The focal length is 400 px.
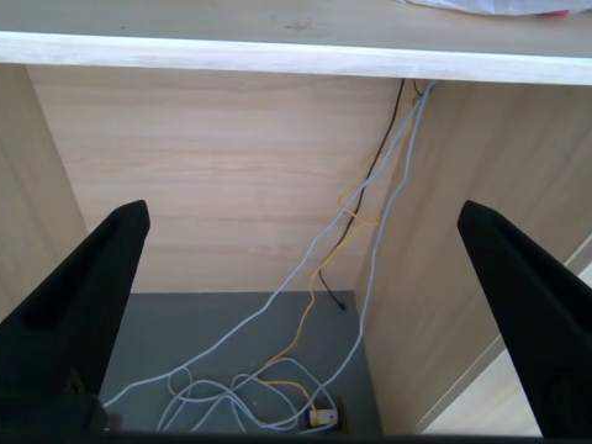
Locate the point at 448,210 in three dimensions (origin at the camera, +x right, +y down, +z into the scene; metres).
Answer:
(0.267, -0.019, 0.717)

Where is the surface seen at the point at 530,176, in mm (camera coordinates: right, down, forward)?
(303, -57, 532)

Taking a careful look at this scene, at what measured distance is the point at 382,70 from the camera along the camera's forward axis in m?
0.262

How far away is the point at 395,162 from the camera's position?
0.905 metres

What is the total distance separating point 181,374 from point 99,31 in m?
0.994

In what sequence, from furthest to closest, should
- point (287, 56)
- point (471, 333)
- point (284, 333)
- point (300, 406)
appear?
point (284, 333) → point (300, 406) → point (471, 333) → point (287, 56)

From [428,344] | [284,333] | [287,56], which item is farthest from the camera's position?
[284,333]

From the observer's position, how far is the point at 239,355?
1104mm

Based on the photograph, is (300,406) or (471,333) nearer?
(471,333)

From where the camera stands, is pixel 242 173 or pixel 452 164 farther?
pixel 242 173

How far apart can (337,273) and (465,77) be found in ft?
3.124

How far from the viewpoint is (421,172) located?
808mm

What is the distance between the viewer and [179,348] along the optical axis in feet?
3.618

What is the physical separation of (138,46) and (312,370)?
3.327 feet

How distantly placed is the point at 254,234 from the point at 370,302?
364 mm

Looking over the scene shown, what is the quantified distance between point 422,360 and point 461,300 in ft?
0.677

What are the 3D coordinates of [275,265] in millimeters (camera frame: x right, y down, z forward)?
(-58, 130, 1155)

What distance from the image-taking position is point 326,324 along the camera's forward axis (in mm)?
1185

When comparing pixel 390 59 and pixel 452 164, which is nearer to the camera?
pixel 390 59

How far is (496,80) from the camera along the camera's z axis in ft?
0.899

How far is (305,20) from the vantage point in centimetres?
28.5

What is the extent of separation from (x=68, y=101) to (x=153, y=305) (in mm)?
647

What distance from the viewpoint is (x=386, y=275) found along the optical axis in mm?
989
